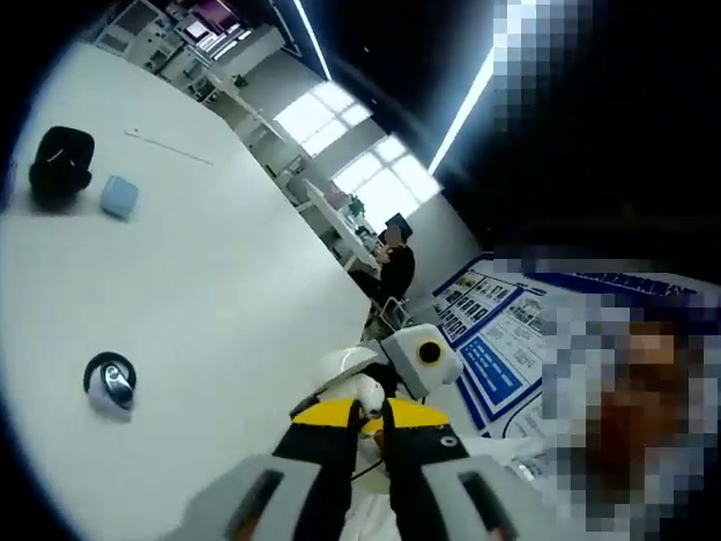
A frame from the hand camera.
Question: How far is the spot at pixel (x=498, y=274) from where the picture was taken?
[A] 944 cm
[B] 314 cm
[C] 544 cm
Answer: [B]

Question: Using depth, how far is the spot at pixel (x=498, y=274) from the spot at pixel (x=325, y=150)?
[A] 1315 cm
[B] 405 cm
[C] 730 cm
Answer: [B]

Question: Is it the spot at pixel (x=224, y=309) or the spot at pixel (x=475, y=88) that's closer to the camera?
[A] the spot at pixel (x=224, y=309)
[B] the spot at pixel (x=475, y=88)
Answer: [A]

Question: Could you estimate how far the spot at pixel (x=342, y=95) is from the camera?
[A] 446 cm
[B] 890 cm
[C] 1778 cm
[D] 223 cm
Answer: [A]

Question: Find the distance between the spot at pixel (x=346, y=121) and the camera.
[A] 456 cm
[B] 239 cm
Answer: [A]

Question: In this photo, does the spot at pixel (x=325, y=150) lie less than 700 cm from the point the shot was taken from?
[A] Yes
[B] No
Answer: [A]

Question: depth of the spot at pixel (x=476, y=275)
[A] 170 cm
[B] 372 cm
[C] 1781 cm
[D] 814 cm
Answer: [B]

